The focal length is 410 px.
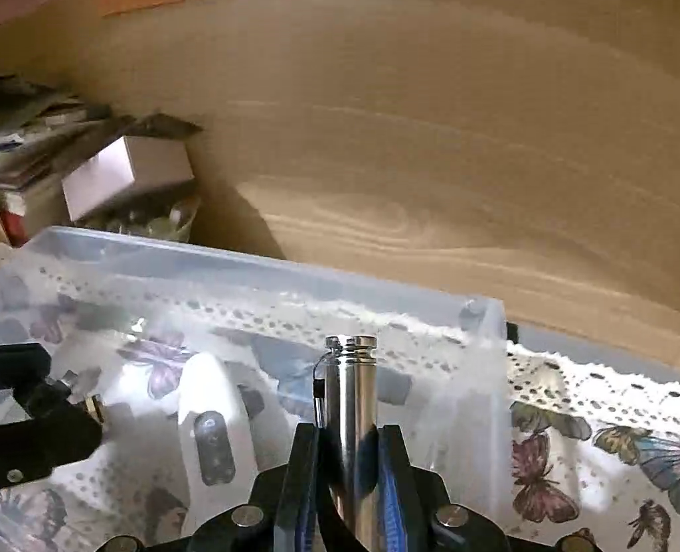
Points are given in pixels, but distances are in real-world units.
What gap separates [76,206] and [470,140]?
0.268 m

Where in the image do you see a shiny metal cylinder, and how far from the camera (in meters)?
(348, 404), 0.111 meters

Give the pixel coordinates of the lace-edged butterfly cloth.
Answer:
(674, 464)

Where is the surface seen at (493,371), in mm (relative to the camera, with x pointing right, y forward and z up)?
(54, 133, -32)

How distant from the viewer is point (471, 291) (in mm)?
292

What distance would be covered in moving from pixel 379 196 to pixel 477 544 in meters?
0.238

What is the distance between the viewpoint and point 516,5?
182 mm

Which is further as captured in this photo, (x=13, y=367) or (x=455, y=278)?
(x=455, y=278)

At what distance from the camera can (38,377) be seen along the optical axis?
0.133 m

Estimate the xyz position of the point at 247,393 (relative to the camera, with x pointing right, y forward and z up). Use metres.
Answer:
(-0.049, 0.204, -0.061)

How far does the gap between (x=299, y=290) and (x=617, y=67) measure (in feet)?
0.745

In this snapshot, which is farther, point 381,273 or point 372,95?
point 381,273

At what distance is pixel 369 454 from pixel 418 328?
93mm

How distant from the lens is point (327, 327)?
243mm

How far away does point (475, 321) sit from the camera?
6.72 inches

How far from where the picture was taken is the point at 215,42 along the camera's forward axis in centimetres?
24.2

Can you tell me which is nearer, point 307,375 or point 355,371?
point 355,371

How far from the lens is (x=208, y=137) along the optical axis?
0.935ft

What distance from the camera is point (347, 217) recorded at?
0.292 m
